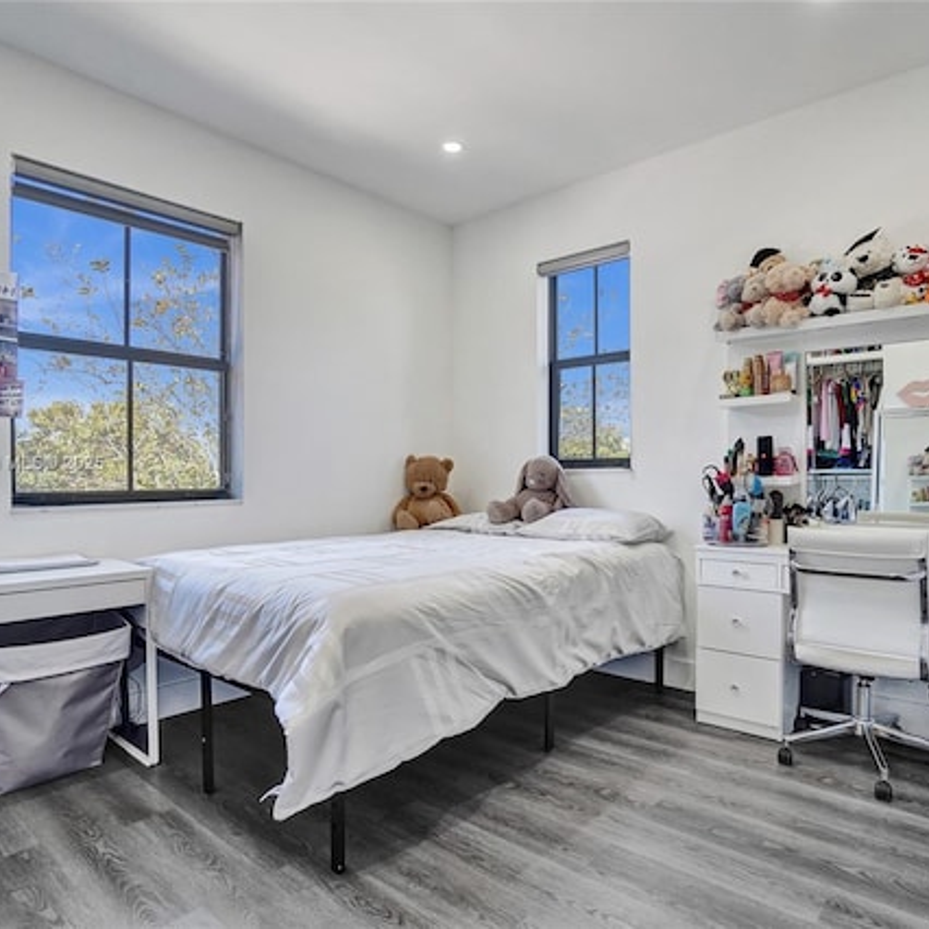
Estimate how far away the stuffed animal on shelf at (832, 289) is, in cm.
296.9
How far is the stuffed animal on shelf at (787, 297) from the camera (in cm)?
308.2
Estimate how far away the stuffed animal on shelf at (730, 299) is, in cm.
327.5
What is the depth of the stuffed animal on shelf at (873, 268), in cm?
292.0
